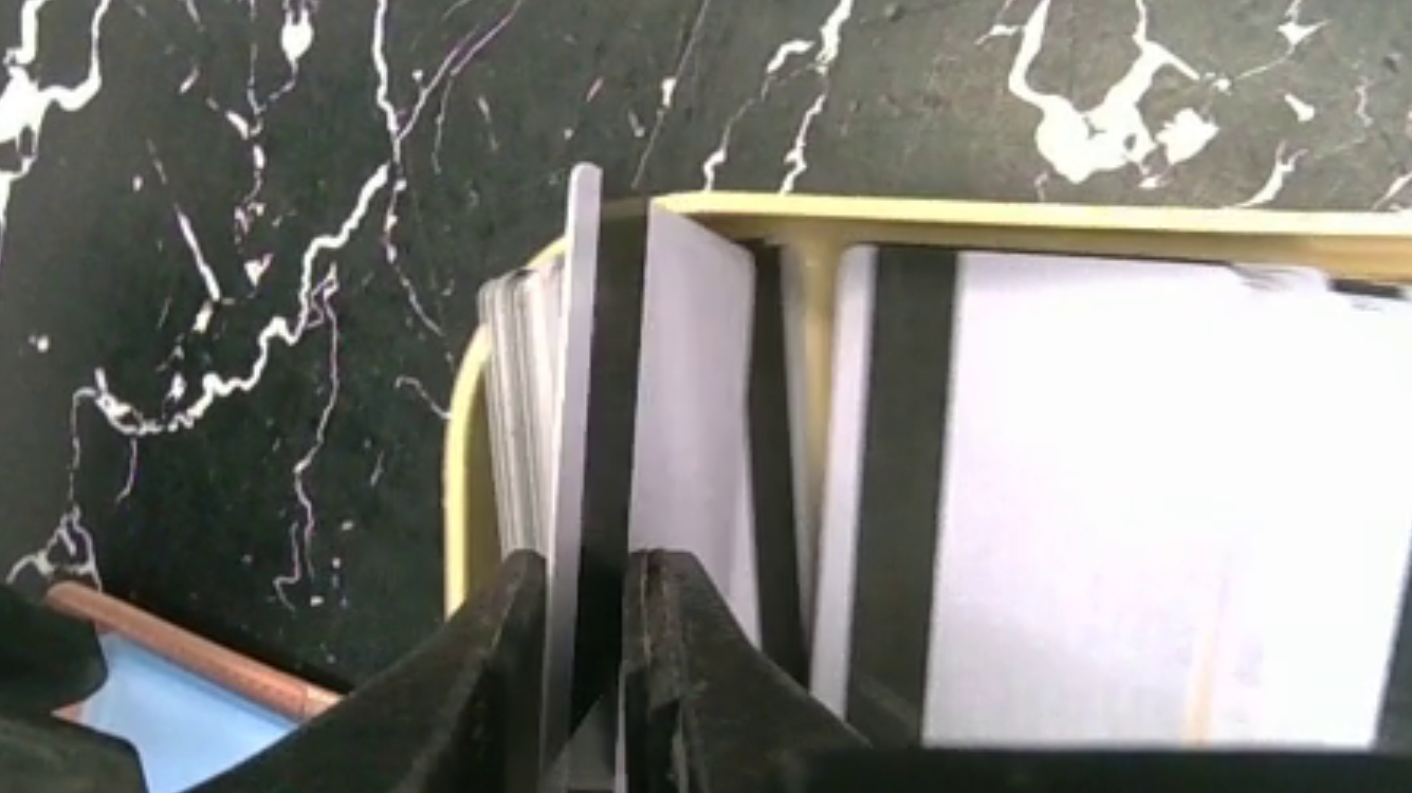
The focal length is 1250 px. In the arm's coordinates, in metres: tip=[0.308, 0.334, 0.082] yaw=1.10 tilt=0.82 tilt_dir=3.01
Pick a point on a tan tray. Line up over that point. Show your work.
Tan tray: pixel (1375, 245)
Going straight down, the gripper lands at: (588, 571)
Offset right in the picture ~ 0.092 m
Offset up in the picture ~ 0.040 m
Picture right, in the arm's axes = (cos(yaw), sin(yaw)) = (cos(1.10), sin(1.10)) = (0.454, 0.891)
Picture up, in the arm's axes = (-sin(yaw), cos(yaw)) = (-0.891, 0.454)
Move = offset right * picture right + offset up * picture up = 0.092 * (0.454, 0.891) + 0.040 * (-0.891, 0.454) = (0.006, 0.100) m
Target = tip + move = (0.308, 0.334) + (0.006, 0.100) = (0.314, 0.434) m
Length of the move = sqrt(0.006**2 + 0.100**2) = 0.100 m
Already lined up (within 0.02 m)? 0.100 >= 0.02, so no
